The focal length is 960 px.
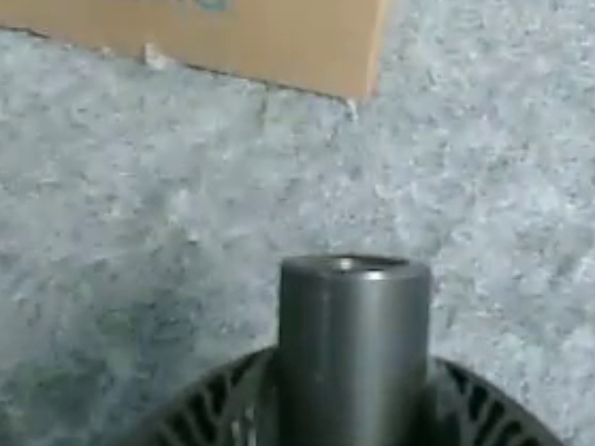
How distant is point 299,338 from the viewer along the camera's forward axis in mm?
118

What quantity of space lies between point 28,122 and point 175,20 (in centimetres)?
4.1

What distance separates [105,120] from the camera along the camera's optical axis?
227mm

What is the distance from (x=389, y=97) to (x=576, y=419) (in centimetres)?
8.9

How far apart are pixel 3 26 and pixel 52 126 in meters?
0.033

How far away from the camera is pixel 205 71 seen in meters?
0.236

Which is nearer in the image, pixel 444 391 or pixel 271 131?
pixel 444 391

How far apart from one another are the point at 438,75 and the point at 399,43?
1.4cm

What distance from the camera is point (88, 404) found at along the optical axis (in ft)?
0.618

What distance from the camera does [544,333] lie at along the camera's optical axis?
0.647 feet

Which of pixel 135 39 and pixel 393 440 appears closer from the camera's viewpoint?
pixel 393 440

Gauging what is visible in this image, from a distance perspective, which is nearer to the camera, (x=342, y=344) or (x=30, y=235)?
(x=342, y=344)

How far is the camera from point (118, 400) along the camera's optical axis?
189mm

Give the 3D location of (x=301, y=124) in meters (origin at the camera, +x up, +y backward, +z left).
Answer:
(0.023, -0.227, -0.001)

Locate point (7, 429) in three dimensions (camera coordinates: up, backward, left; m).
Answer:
(-0.038, -0.186, 0.053)

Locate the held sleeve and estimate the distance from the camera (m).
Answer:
(352, 329), 0.116 m

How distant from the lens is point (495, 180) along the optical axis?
219 millimetres

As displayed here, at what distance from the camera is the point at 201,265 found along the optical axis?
20.5cm
